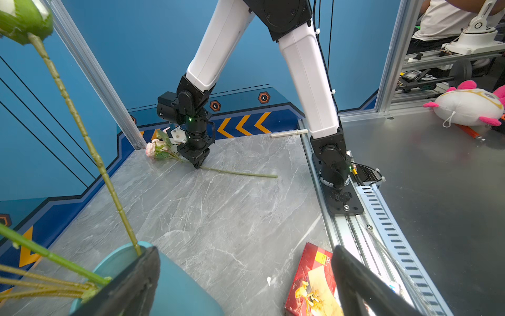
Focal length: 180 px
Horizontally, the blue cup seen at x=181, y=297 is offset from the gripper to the left.
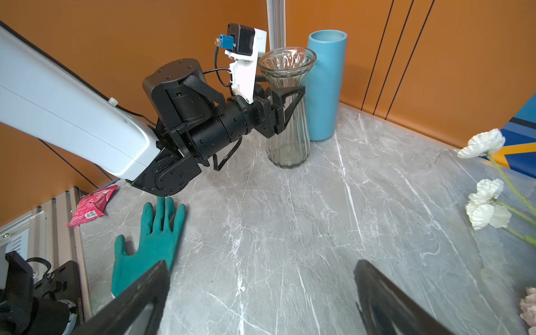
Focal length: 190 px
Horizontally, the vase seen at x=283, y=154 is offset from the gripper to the right.
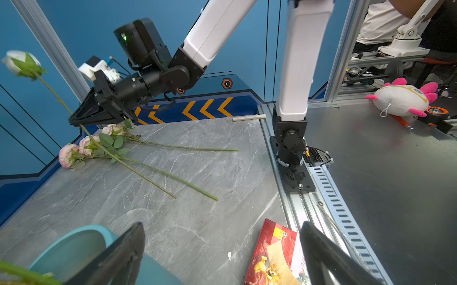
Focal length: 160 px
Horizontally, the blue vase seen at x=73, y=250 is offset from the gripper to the left.
